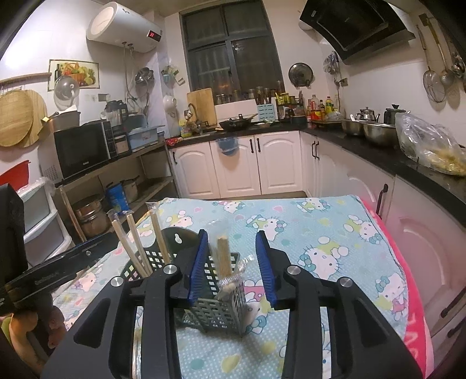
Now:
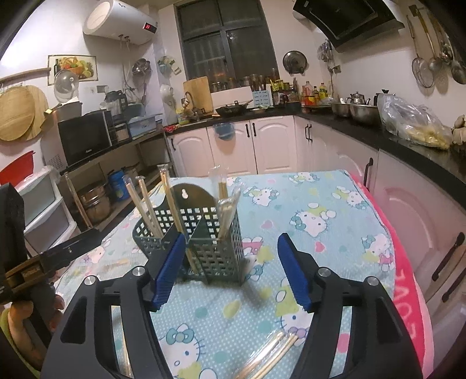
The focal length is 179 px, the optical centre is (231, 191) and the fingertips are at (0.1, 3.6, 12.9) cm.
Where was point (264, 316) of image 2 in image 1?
[265, 371]
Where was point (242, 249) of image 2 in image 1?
[244, 295]
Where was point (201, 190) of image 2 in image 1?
[197, 237]
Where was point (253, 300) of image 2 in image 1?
[254, 354]
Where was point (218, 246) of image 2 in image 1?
[216, 304]
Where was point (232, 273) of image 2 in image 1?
[232, 324]
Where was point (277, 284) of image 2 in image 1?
[282, 338]
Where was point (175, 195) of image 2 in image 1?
[167, 239]
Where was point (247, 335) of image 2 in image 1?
out of view
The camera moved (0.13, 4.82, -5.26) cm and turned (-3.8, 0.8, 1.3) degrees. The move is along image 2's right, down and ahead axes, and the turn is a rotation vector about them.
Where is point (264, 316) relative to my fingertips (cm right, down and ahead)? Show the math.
Match in image 1: (265, 371)
Lens distortion: too large to triangulate
Estimated depth ≈ 21.0 cm
Right of the camera ≈ 4.8 cm
Down from the camera ≈ 18.0 cm
From the fingertips = (right, down, depth) - fingertips = (4.8, 18.0, 21.0) - (0.1, 3.6, 12.9) = (4.7, 14.4, 8.1) cm
Would the fingertips close on that exact spot? no
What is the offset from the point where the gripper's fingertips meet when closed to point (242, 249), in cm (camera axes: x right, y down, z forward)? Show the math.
Match in image 1: (244, 295)
Lens distortion: too large to triangulate
Estimated depth ≈ 31.8 cm
Right of the camera ≈ 2.1 cm
Down from the camera ≈ 10.7 cm
From the fingertips = (right, down, depth) - fingertips = (2.1, 10.7, 31.8) - (0.1, 3.6, 12.9) = (2.0, 7.1, 18.9) cm
Would the fingertips close on that exact spot? no
